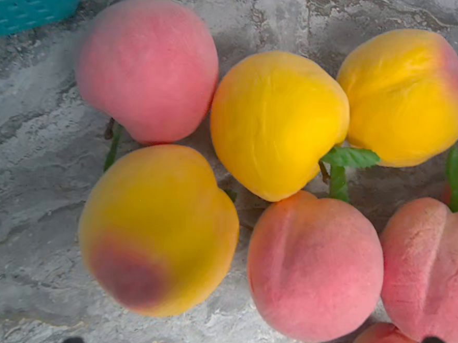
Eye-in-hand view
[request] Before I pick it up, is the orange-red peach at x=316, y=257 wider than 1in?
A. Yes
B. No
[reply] A.
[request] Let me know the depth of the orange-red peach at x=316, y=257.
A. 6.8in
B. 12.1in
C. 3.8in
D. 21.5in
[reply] A.
